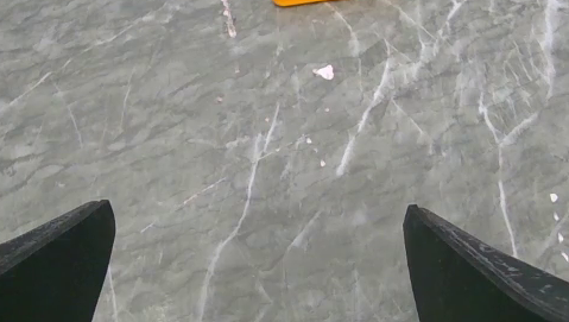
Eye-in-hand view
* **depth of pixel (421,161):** 10 inches.
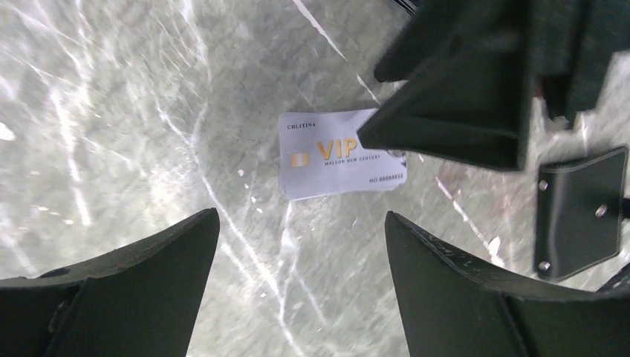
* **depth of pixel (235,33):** 8 inches.
